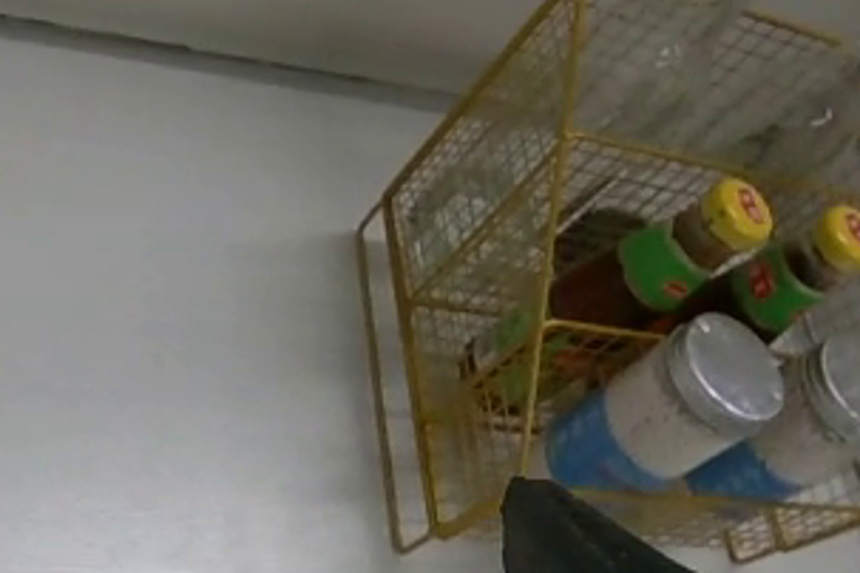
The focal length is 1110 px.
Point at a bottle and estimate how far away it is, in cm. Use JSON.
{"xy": [705, 387], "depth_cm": 49.5}
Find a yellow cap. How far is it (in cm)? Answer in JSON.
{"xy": [850, 239], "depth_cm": 52.5}
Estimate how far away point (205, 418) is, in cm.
60.1
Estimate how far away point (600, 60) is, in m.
0.529
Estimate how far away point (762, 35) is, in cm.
54.5
